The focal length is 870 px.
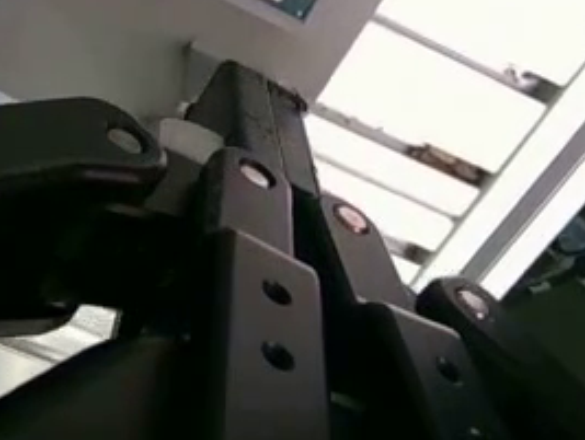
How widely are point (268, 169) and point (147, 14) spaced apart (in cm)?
16.6

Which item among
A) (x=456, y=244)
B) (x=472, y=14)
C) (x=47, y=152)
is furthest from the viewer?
(x=456, y=244)

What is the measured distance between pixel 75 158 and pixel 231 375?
3.7 cm

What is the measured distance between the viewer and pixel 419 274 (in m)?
0.355

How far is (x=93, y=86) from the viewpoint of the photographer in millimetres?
291

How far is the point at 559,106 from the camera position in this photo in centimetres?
31.1

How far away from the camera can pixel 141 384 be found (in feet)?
0.271

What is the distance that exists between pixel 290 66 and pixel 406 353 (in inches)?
8.09

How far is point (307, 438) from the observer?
7.6cm

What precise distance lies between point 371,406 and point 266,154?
5.0 cm

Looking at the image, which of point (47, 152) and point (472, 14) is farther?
point (472, 14)

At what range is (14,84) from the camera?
11.37 inches

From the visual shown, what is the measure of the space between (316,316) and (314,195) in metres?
0.039

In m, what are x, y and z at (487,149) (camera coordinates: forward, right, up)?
(0.321, 0.069, 0.026)

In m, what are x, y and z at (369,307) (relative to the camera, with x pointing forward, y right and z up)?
(0.106, 0.009, -0.010)

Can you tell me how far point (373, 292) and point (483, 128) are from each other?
0.704 feet

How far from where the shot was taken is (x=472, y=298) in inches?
4.89

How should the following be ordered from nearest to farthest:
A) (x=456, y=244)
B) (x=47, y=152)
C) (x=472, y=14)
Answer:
(x=47, y=152), (x=472, y=14), (x=456, y=244)

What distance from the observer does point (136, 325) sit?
11.0cm

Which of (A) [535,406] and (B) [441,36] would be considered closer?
(A) [535,406]

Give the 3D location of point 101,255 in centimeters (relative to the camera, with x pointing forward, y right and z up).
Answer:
(10.8, -2.4, -0.4)

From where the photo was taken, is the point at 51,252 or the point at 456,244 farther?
the point at 456,244

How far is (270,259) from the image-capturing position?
0.328 ft
